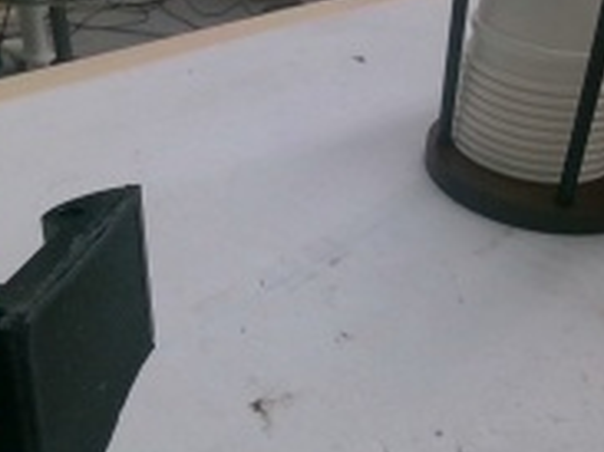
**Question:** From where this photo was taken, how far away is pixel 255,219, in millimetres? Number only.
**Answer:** 291

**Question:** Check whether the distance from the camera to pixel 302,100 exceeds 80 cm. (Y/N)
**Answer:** N

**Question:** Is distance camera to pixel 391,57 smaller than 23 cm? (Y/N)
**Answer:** N

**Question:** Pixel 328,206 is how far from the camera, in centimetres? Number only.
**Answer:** 30.3

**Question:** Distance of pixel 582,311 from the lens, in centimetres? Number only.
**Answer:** 25.0

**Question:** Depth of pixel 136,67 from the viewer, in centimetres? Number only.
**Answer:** 42.0

